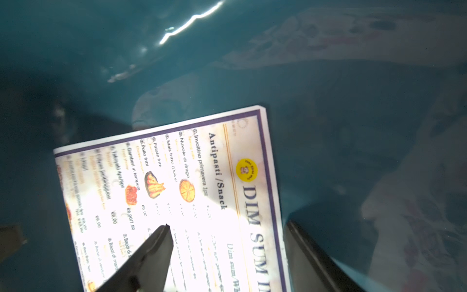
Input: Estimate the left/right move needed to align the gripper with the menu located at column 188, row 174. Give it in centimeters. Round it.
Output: Left: 3 centimeters.
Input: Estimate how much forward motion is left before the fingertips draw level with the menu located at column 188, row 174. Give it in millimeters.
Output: 26 millimeters.
